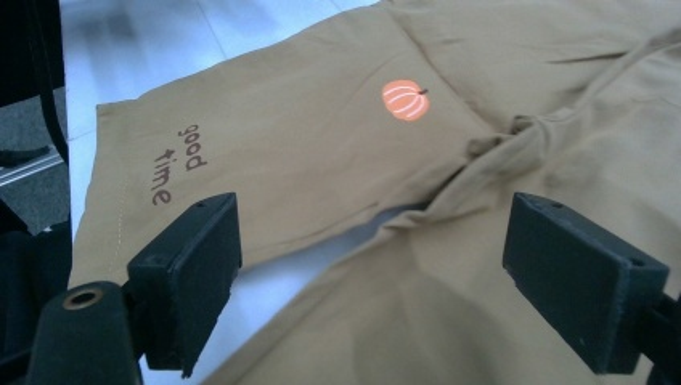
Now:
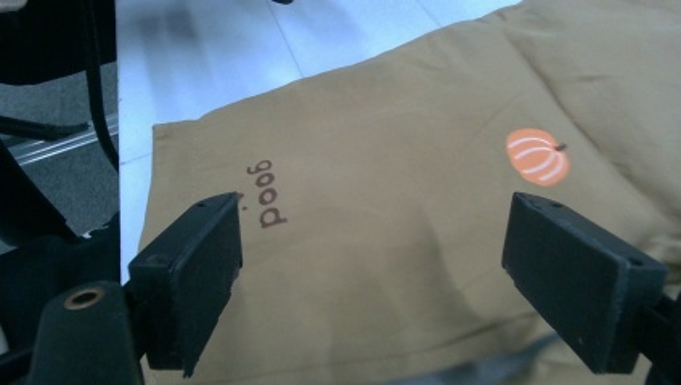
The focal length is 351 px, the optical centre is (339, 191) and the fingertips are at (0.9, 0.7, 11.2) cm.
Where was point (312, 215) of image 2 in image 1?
[228, 158]
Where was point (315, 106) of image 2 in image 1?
[235, 80]
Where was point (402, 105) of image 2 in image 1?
[304, 72]
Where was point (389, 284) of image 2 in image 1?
[287, 200]
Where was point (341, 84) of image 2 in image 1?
[256, 61]
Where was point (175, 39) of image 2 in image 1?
[116, 37]
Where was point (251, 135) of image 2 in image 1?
[181, 107]
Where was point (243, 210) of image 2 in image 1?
[174, 162]
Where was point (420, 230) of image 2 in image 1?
[312, 159]
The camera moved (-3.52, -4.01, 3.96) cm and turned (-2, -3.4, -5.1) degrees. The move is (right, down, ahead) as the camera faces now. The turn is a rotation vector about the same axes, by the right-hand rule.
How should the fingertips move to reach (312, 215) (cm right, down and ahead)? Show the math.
Same point in image 1: (228, 158)
Lens distortion: small
Without the rotation = (228, 158) rotated by (2, 3.4, 5.1) degrees = (254, 138)
Parallax in y = 138 - 215 = -77 px
Pixels from centre = 138 - 191 = -53 px
Depth = (focal length · move down - pixels from centre · move ahead) / parallax = (351 · (-4.01) - (-53) · 3.96) / (-77) = (-1407.51 - (-209.88)) / (-77) = -1197.63 / (-77) = 15.6 cm
Right of the camera = (x - centre x) · depth / focal length = (312 - 339) · 15.6 / 351 = -1.2 cm
Down from the camera = (y - centre y) · depth / focal length = (215 - 191) · 15.6 / 351 = 1.1 cm
Offset = (right, down, depth) - fingertips = (-1.2, 1.1, 15.6) - (0.9, 0.7, 11.2) = (-2.1, 0.4, 4.4) cm
Is that point where the fingertips would close? no
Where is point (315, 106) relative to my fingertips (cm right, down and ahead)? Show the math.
Same point in image 1: (235, 80)
Lens distortion: small
Without the rotation = (235, 80) rotated by (2, 3.4, 5.1) degrees = (267, 60)
Parallax in x = 267 - 315 = -48 px
Pixels from centre = 267 - 339 = -72 px
Depth = (focal length · move right - pixels from centre · move ahead) / parallax = (351 · (-3.52) - (-72) · 3.96) / (-48) = (-1235.52 - (-285.12)) / (-48) = -950.4 / (-48) = 19.8 cm
Right of the camera = (x - centre x) · depth / focal length = (315 - 339) · 19.8 / 351 = -1.4 cm
Down from the camera = (y - centre y) · depth / focal length = (106 - 191) · 19.8 / 351 = -4.8 cm
Offset = (right, down, depth) - fingertips = (-1.4, -4.8, 19.8) - (0.9, 0.7, 11.2) = (-2.3, -5.5, 8.6) cm
Is that point where the fingertips would close? no
